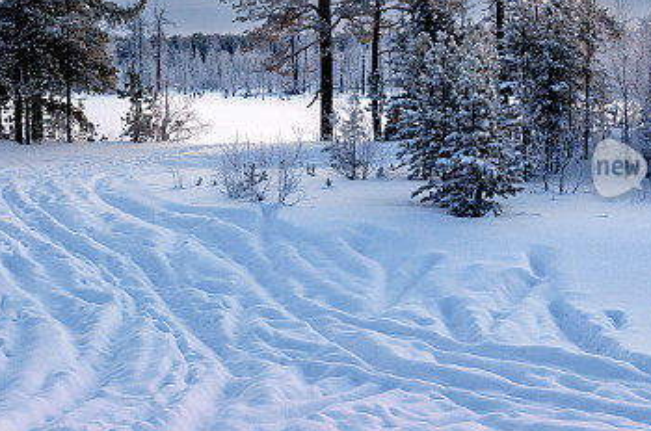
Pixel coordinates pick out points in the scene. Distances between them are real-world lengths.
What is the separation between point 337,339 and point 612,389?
105 inches

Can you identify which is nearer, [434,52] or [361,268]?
[361,268]

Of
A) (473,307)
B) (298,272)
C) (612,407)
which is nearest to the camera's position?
(612,407)

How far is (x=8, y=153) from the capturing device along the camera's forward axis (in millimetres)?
24306

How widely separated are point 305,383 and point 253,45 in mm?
19773

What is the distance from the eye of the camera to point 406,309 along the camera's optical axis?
28.3ft

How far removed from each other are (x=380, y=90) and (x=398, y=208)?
10687 mm

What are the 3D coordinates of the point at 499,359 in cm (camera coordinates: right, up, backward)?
(159, -132, -719)

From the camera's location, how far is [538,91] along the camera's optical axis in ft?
73.8

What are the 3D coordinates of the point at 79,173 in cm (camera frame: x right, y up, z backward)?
(-638, 108, -1873)

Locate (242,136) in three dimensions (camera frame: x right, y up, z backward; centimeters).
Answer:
(-380, 359, -3338)

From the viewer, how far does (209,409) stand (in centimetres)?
626

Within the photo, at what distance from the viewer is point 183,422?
19.4ft

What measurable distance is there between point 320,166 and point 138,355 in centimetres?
1252

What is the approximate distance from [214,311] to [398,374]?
107 inches

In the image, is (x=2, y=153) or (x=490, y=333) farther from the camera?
(x=2, y=153)

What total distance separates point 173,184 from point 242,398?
10484mm

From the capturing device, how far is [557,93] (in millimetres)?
22745

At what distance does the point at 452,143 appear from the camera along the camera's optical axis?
1288cm

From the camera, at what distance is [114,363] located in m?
7.40

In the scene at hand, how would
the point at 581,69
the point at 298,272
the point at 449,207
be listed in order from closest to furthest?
the point at 298,272 → the point at 449,207 → the point at 581,69

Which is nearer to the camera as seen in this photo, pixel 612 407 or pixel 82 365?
pixel 612 407

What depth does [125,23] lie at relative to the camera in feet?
96.8
